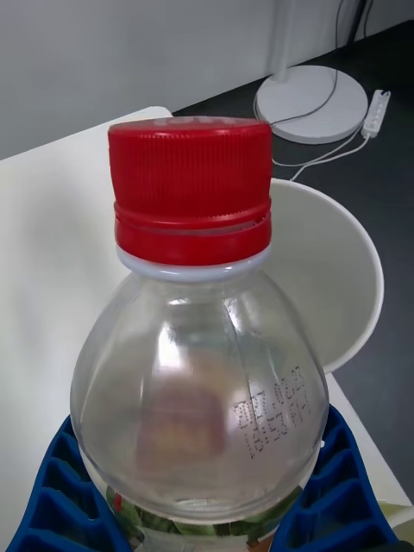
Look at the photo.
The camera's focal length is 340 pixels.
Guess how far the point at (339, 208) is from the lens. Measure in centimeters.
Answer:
I'd estimate 33.4 centimeters.
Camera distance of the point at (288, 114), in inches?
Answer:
About 68.3 inches from the camera.
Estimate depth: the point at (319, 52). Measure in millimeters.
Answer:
The camera is 2000 millimeters from the point at (319, 52).
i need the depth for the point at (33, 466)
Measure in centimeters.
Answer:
Somewhere near 45.4 centimeters.
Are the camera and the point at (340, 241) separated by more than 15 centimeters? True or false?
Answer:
true
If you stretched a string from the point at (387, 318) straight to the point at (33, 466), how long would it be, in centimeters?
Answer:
Roughly 117.4 centimeters in a straight line.
